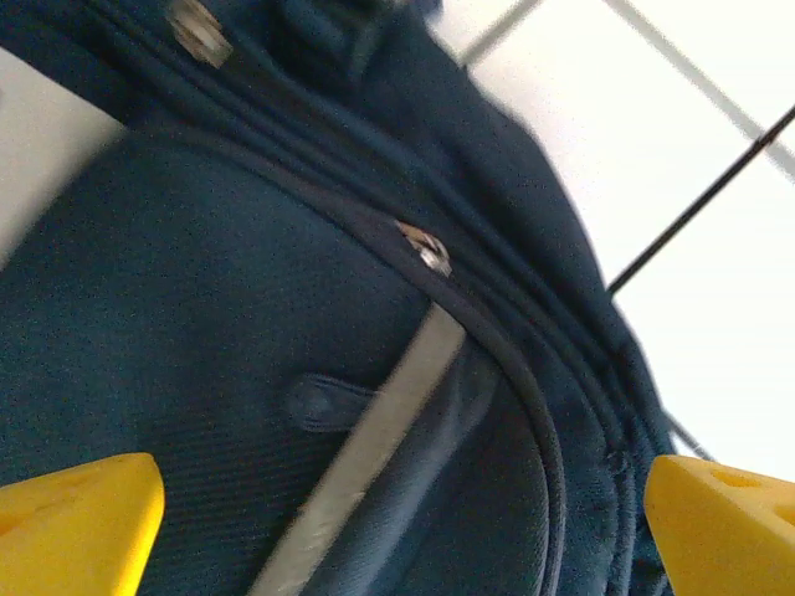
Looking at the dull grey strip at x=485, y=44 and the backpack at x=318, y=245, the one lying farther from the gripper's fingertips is the dull grey strip.
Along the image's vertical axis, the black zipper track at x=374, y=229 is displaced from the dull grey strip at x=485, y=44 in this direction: down.
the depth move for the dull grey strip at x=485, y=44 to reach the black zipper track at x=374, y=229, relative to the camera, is closer
